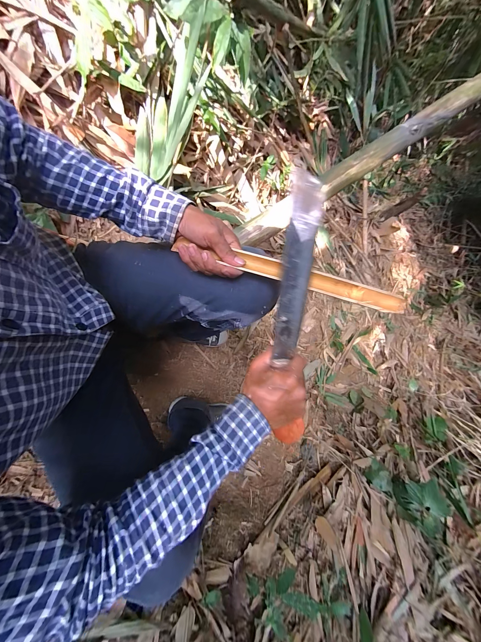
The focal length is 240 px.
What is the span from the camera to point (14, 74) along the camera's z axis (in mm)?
504

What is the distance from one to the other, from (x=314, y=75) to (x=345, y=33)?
2.211 ft

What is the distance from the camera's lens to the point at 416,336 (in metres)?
1.968

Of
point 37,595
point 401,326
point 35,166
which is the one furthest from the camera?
point 401,326

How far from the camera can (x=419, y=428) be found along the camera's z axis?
4.570ft

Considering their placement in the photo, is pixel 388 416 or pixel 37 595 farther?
pixel 388 416

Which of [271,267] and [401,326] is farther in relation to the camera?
[401,326]

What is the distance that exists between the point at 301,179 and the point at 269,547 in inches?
34.33

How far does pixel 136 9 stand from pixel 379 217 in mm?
1748

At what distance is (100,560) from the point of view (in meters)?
0.234

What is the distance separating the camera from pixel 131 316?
0.417 m

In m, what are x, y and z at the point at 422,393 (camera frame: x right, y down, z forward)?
(1.175, 0.465, 1.541)

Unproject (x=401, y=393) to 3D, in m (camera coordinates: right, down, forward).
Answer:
(1.033, 0.461, 1.530)

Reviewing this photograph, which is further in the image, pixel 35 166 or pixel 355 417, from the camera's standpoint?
pixel 355 417

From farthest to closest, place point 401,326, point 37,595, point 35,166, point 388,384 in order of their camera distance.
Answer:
point 401,326, point 388,384, point 35,166, point 37,595

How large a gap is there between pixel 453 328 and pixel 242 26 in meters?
2.718

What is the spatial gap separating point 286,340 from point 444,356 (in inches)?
92.20

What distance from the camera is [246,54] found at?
54.2 centimetres

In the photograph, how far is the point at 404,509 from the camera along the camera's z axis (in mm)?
834

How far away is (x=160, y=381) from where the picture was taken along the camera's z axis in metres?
0.720

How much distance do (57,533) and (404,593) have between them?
1149mm

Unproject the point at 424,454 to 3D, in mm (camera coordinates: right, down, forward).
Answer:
(937, 676, 1216)

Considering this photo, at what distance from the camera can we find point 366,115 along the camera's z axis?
150.6cm
